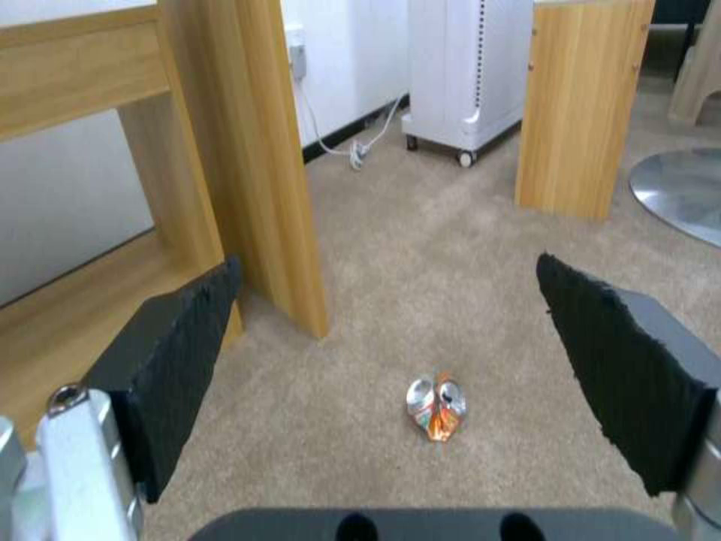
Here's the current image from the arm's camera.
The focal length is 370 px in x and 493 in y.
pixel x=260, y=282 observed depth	33.1in
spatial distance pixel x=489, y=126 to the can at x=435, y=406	36.1in
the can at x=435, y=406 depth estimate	22.4in
